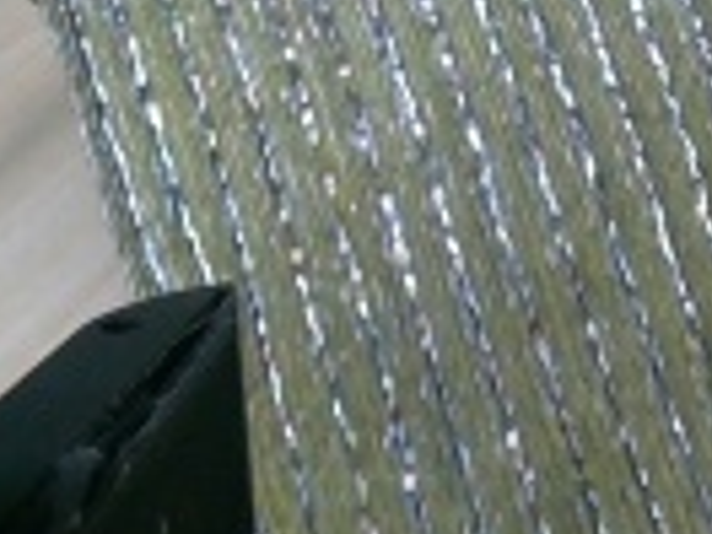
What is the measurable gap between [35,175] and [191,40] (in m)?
0.07

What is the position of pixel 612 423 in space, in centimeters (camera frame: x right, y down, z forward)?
(3.0, 1.8, 13.4)

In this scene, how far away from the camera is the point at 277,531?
0.458 feet

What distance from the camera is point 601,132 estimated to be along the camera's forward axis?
141 millimetres

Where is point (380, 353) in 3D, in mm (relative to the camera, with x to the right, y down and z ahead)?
(3, 10, 142)

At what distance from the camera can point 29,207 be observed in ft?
0.70

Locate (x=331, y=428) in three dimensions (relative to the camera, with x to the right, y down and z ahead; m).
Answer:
(-0.002, 0.019, 0.141)

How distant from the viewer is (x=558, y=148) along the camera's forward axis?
14.2cm

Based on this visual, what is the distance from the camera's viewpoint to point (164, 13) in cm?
16.1

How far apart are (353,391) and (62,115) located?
0.10m

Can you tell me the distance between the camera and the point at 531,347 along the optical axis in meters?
0.14

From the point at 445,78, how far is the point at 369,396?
0.04m

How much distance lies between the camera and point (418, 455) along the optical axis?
5.44 inches

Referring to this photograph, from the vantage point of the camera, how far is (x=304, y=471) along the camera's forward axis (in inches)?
5.54

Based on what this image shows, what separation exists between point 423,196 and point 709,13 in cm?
4.3

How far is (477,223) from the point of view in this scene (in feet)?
0.47
